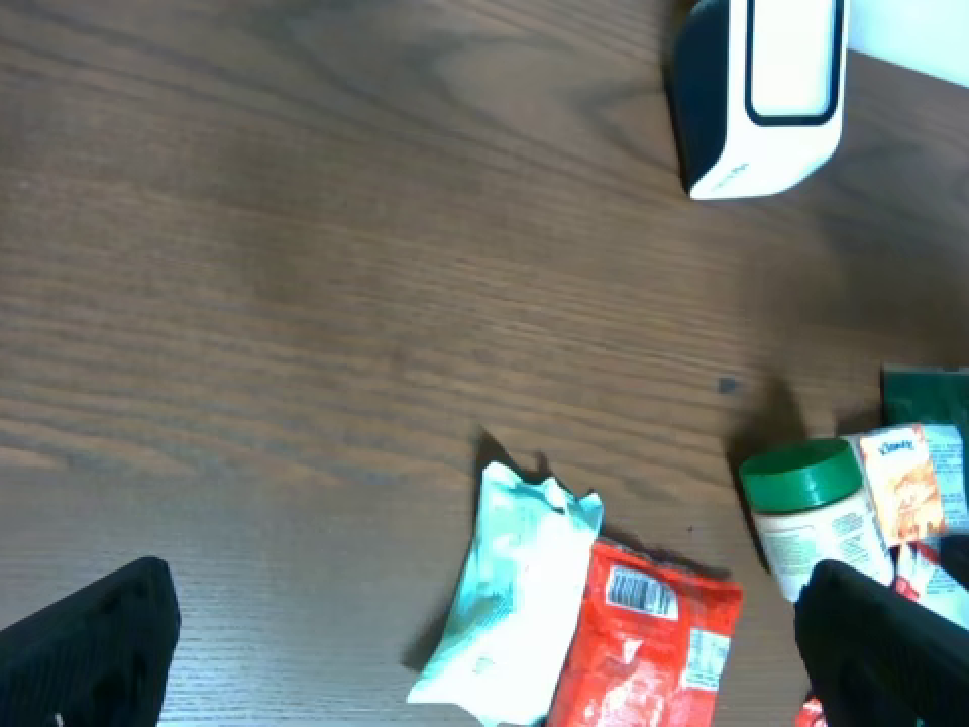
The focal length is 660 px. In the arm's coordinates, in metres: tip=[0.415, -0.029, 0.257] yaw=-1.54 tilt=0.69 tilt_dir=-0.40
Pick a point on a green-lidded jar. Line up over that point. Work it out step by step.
Green-lidded jar: at (802, 481)
Going straight down, the gripper lands at: (312, 503)
Offset right in the picture ≈ 0.264 m
Offset up in the picture ≈ 0.012 m
Picture right, in the arm's axes = (cos(yaw), sin(yaw)) = (cos(-1.54), sin(-1.54)) = (0.031, -1.000)
Picture up, in the arm's axes = (-sin(yaw), cos(yaw)) = (1.000, 0.031)
Move = offset right × picture right + offset up × picture up = 0.264 × (0.031, -1.000) + 0.012 × (1.000, 0.031) = (0.020, -0.264) m
Target = tip + move = (0.415, -0.029) + (0.020, -0.264) = (0.435, -0.293) m
Length of the move = √(0.020² + (-0.264)²) = 0.265 m
Lined up before the move (within 0.02 m)? 0.265 ≥ 0.02, so no
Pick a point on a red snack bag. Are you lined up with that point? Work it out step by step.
Red snack bag: at (659, 614)
Going straight down, the gripper lands at: (312, 503)
Offset right in the picture ≈ 0.187 m
Offset up in the picture ≈ -0.062 m
Picture right, in the arm's axes = (cos(yaw), sin(yaw)) = (cos(-1.54), sin(-1.54)) = (0.031, -1.000)
Picture up, in the arm's axes = (-sin(yaw), cos(yaw)) = (1.000, 0.031)
Move = offset right × picture right + offset up × picture up = 0.187 × (0.031, -1.000) + (-0.062) × (1.000, 0.031) = (-0.056, -0.189) m
Target = tip + move = (0.415, -0.029) + (-0.056, -0.189) = (0.359, -0.218) m
Length of the move = √((-0.056)² + (-0.189)²) = 0.197 m
Lined up (within 0.02 m)? 0.197 ≥ 0.02, so no
